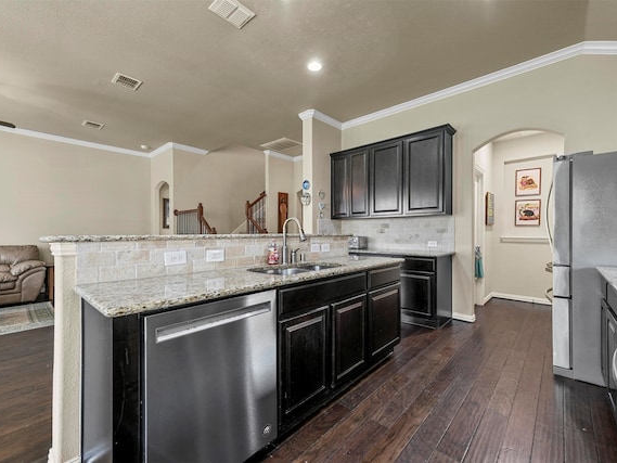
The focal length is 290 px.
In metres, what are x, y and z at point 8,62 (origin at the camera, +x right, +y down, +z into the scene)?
(-3.27, -1.84, 3.29)

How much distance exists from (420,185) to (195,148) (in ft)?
16.6

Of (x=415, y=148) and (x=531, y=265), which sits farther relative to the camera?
(x=531, y=265)

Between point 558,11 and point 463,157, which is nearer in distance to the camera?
point 558,11

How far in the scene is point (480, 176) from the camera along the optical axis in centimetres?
452

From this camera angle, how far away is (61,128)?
540 centimetres

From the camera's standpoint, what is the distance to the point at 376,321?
8.04ft

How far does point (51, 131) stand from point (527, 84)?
7.62 metres

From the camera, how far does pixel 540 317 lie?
12.3ft

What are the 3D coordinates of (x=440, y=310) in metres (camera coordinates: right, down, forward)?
(1.61, 0.96, 3.53)

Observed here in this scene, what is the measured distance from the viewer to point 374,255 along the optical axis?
387 centimetres

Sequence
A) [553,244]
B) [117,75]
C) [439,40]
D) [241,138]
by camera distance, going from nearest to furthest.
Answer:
[553,244]
[439,40]
[117,75]
[241,138]

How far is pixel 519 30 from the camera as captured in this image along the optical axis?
2.65 metres

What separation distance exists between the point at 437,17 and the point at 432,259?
2.36 metres

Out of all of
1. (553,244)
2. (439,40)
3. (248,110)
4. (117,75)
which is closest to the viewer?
(553,244)

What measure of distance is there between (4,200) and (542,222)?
30.0ft

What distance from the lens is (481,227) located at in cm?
452

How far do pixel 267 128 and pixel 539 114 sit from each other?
3911 millimetres

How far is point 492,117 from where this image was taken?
137 inches

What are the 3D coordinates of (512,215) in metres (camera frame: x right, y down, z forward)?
(3.46, -0.28, 4.90)

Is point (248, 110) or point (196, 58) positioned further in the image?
point (248, 110)

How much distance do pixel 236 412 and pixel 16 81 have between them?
4.84 meters

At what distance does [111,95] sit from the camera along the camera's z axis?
13.4 ft
